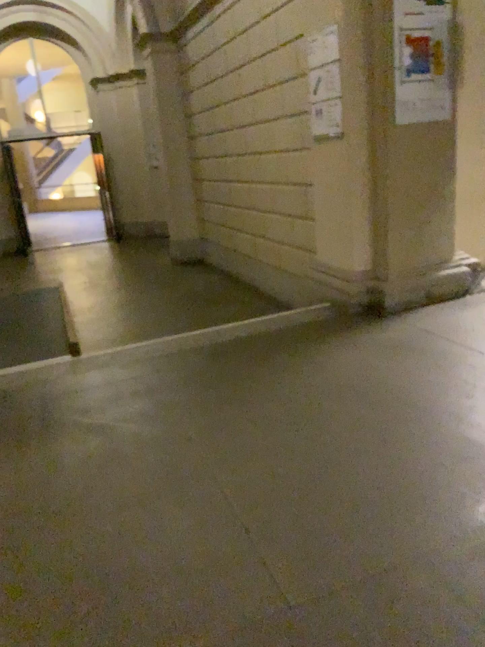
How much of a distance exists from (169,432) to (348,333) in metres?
1.43

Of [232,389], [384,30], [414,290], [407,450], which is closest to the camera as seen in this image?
[407,450]

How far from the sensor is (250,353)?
3178 mm

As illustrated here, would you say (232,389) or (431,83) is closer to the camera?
(232,389)

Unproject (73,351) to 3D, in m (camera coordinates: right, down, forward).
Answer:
(-1.17, 0.24, 3.79)

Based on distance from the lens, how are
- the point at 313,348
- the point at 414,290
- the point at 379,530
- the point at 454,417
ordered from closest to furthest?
the point at 379,530 < the point at 454,417 < the point at 313,348 < the point at 414,290

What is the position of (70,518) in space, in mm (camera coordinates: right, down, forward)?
(-588, 695, 1871)

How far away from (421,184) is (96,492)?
9.23 feet

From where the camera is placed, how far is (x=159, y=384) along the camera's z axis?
9.47 ft

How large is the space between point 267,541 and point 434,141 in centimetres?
289

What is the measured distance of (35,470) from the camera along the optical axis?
2.19 metres

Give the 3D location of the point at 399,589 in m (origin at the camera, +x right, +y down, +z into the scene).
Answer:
(0.42, 0.72, 1.44)

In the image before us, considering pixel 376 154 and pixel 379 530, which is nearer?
pixel 379 530

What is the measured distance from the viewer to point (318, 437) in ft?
7.26

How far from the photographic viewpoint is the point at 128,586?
1.54 m

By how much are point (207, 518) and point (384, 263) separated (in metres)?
2.42

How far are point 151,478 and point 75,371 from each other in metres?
1.29

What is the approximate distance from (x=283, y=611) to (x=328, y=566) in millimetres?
202

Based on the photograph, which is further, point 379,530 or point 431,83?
point 431,83

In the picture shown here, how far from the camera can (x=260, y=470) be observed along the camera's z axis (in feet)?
6.66

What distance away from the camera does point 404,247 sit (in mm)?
3676

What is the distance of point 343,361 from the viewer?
115 inches

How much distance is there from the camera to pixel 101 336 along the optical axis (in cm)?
420
